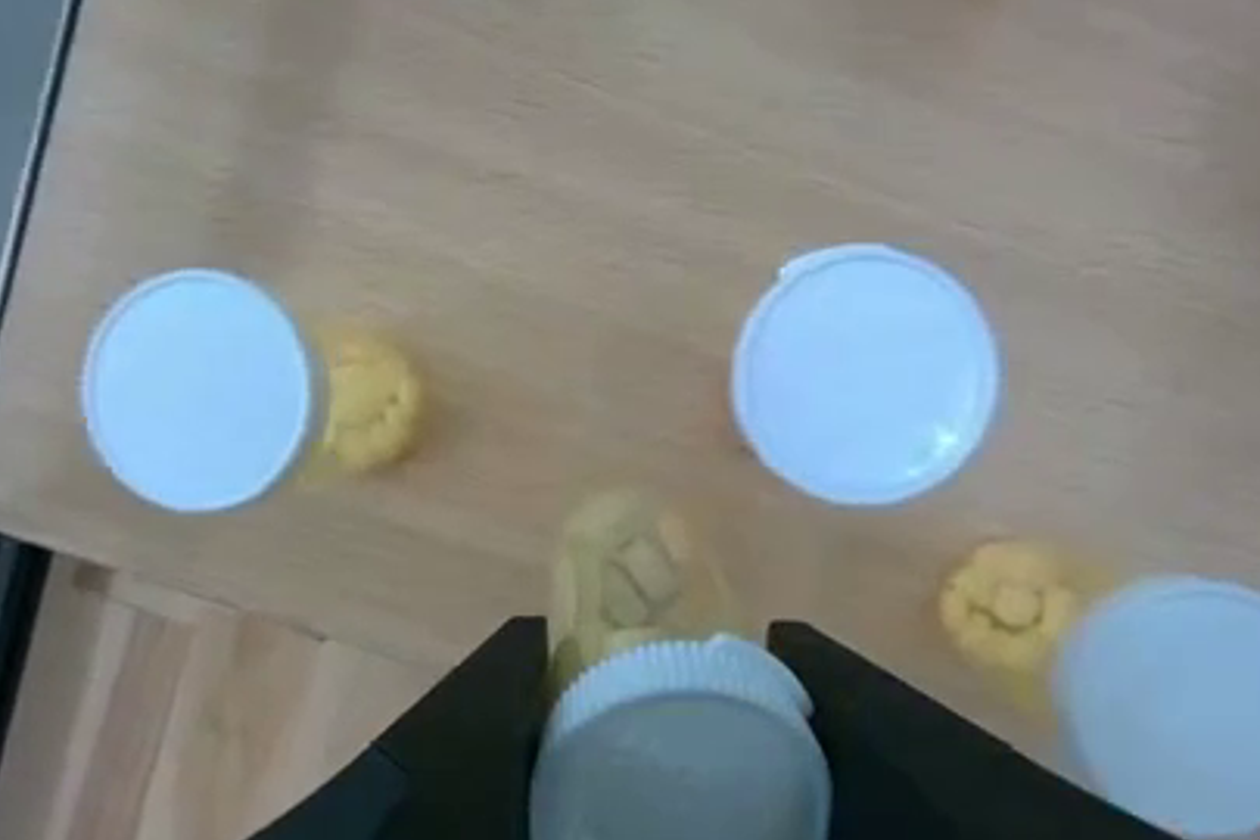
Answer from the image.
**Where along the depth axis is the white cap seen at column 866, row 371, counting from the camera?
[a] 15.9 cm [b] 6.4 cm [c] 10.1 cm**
[c]

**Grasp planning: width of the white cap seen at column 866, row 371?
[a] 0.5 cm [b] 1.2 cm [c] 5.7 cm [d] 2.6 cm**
[d]

